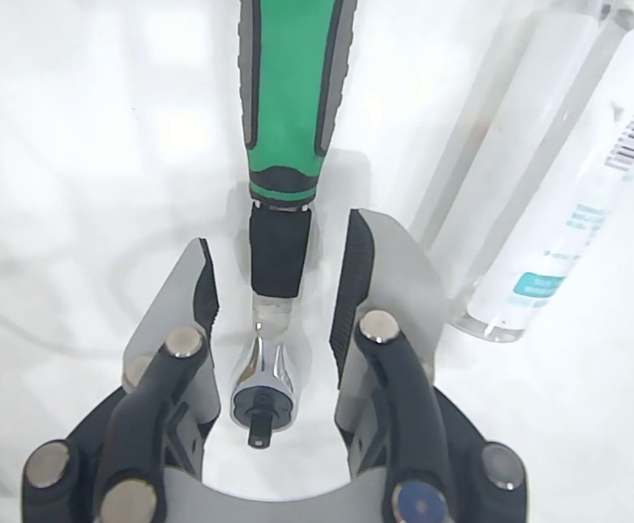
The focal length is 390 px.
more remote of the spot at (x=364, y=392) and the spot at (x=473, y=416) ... spot at (x=473, y=416)
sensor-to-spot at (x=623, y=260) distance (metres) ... 0.159
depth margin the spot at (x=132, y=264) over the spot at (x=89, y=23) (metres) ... 0.052
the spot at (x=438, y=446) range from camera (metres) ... 0.070
